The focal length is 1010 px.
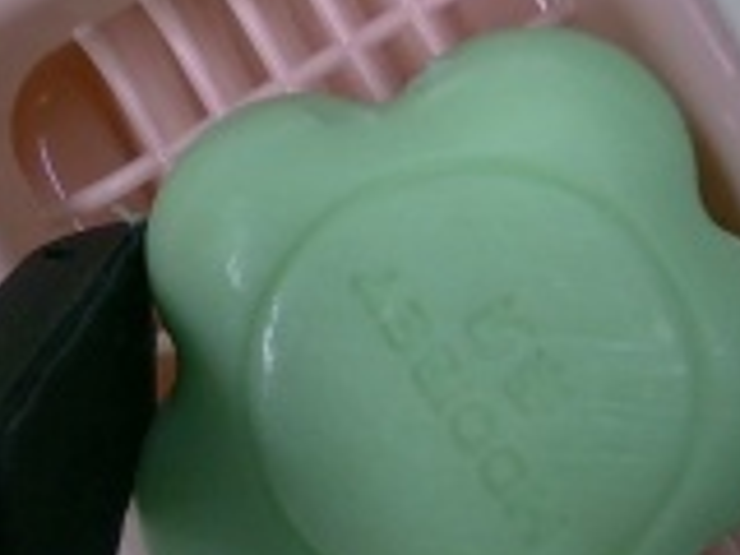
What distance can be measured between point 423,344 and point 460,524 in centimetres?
1.3

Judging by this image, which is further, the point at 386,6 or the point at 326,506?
the point at 386,6

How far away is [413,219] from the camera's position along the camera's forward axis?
0.235 feet

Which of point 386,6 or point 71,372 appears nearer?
point 71,372

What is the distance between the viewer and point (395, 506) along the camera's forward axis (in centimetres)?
7.2

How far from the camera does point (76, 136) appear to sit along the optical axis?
12.3 cm

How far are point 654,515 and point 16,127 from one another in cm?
8.2

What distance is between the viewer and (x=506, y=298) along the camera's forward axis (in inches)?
2.79

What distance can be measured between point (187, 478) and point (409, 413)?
19 mm

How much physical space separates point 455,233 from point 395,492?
19mm

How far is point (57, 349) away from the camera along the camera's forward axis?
2.90 inches

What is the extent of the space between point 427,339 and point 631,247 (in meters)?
0.02

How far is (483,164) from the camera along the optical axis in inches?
2.82

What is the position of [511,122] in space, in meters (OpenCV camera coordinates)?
(0.010, -0.011, 0.073)

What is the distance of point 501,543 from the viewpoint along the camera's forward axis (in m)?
0.07

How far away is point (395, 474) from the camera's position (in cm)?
7.2

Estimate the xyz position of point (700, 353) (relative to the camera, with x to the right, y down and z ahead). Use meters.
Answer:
(0.023, 0.005, 0.071)

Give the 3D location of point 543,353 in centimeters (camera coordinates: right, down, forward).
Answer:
(1.2, 0.5, 7.1)

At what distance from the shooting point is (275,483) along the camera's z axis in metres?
0.07
